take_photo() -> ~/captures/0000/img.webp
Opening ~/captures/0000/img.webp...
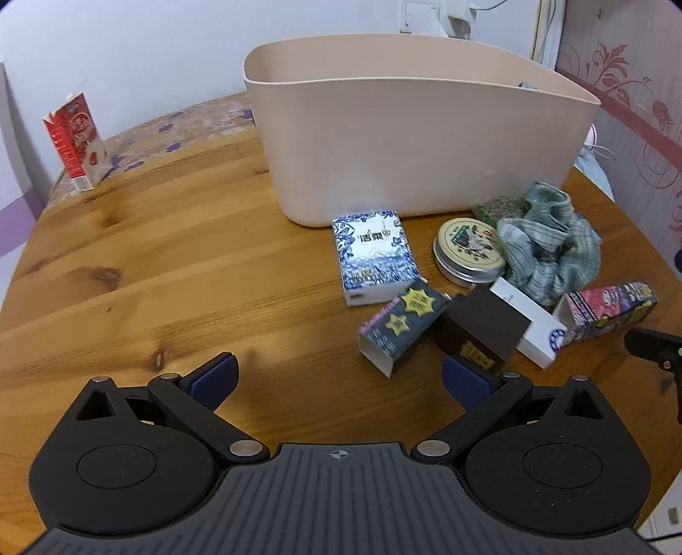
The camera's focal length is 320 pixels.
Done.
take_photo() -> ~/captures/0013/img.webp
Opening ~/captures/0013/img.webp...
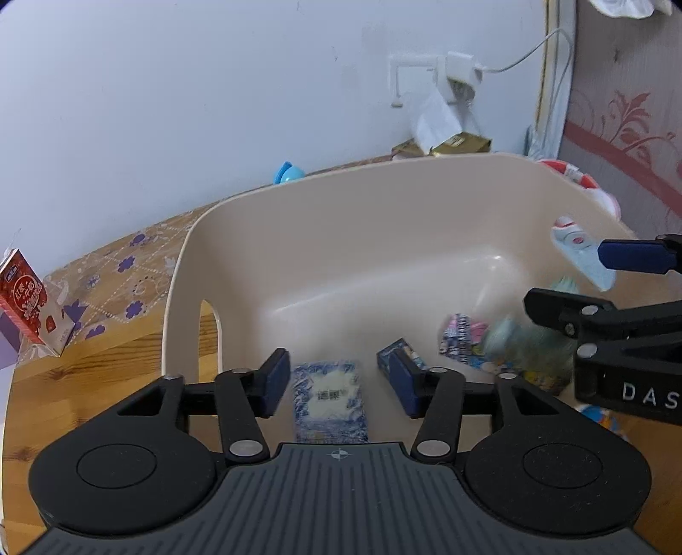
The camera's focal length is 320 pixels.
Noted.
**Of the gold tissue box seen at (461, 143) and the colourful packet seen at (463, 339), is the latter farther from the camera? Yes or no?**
No

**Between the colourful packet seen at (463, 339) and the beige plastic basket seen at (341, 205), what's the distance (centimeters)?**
14.4cm

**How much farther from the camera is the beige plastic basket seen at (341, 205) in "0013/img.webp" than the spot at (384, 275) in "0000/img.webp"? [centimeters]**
6.0cm

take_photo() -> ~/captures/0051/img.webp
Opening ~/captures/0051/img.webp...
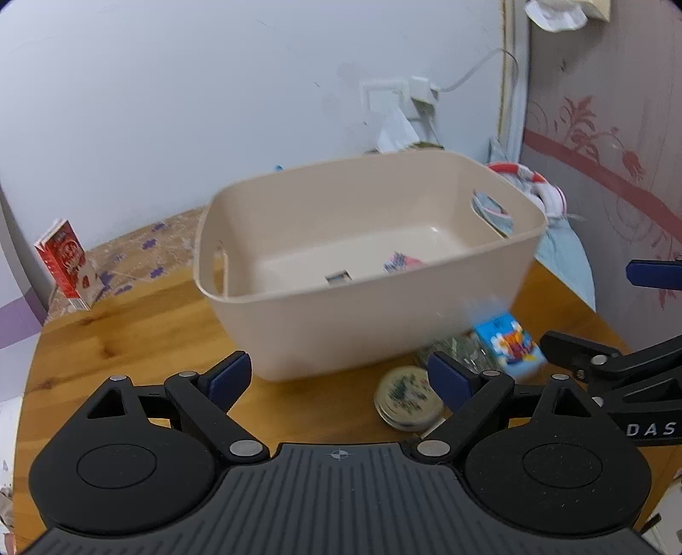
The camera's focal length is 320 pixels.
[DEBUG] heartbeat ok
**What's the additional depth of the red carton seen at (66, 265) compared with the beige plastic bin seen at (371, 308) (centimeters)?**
11.1cm

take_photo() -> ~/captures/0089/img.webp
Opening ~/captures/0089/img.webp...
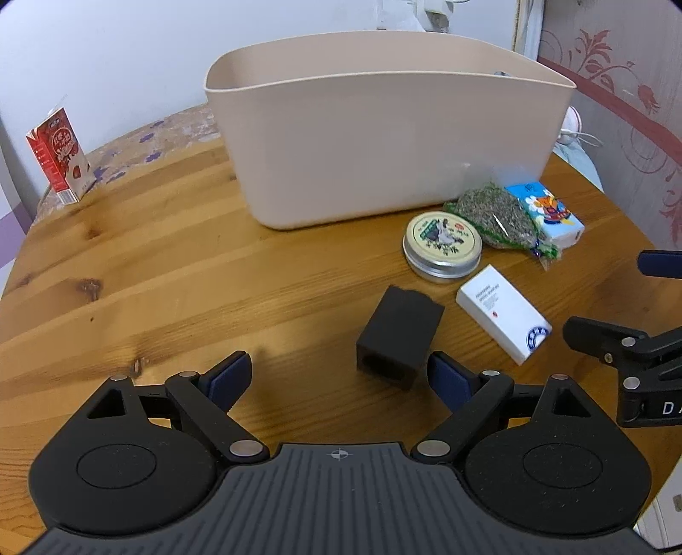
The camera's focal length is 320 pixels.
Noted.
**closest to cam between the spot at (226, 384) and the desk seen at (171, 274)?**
The spot at (226, 384)

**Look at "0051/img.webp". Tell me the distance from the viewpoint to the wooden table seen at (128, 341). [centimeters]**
32.5cm

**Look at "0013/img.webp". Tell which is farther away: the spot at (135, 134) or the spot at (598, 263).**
The spot at (135, 134)

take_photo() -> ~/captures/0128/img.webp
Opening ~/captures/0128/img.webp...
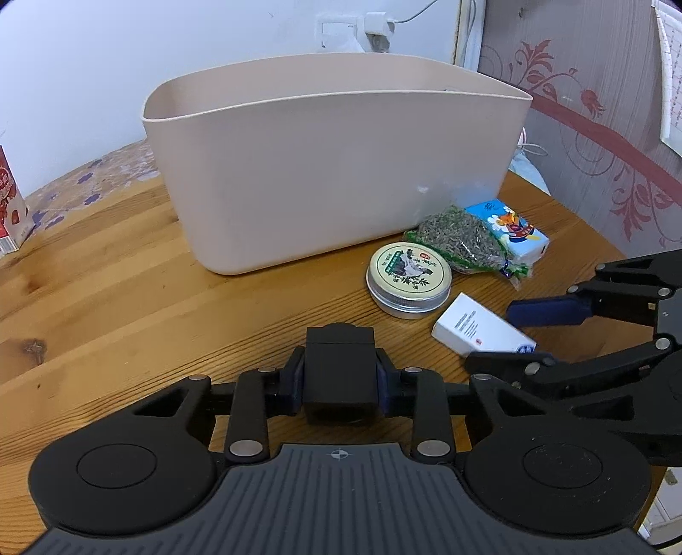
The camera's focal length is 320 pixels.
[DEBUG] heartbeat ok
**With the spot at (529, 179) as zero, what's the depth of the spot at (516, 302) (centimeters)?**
-36.0cm

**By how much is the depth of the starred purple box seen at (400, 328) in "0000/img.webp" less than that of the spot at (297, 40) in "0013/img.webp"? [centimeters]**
18.8cm

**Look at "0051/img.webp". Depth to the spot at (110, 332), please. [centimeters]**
33.9cm

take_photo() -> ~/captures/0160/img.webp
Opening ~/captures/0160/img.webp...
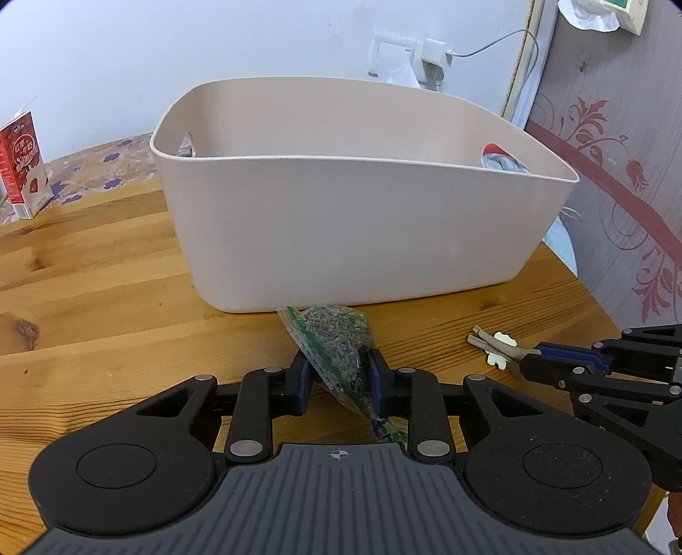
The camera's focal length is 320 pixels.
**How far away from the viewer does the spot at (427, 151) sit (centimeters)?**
35.1cm

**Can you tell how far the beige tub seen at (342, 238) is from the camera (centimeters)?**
16.4cm

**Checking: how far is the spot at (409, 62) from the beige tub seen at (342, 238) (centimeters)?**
55.9cm

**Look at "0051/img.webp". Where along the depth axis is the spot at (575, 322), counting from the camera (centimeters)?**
29.1cm

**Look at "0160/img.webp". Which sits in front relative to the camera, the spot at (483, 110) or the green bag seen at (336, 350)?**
The green bag seen at (336, 350)

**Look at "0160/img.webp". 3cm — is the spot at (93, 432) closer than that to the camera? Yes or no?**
No

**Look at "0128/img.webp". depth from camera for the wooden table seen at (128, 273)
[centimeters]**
21.9cm

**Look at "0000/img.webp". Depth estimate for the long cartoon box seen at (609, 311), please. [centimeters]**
16.0cm

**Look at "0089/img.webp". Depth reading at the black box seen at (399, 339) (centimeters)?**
14.4cm

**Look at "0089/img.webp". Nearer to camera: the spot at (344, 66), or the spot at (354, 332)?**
The spot at (354, 332)

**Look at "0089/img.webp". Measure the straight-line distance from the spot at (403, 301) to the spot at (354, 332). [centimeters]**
4.2cm

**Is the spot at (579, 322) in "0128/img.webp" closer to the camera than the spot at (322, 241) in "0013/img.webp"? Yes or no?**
Yes

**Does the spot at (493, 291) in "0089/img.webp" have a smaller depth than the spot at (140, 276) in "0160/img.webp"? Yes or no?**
Yes

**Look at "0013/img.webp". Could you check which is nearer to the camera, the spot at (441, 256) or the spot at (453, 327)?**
The spot at (453, 327)

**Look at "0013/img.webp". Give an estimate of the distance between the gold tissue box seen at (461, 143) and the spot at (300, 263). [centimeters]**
29.1cm

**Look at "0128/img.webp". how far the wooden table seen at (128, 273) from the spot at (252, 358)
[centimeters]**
14.0cm

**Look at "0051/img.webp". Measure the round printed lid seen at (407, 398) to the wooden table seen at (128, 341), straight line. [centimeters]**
32.8cm

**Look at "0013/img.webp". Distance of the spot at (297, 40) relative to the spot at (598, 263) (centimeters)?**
44.9cm

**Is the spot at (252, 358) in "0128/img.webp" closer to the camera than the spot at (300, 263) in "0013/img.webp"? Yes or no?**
Yes

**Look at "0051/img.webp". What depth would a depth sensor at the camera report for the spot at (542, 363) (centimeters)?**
24.4cm

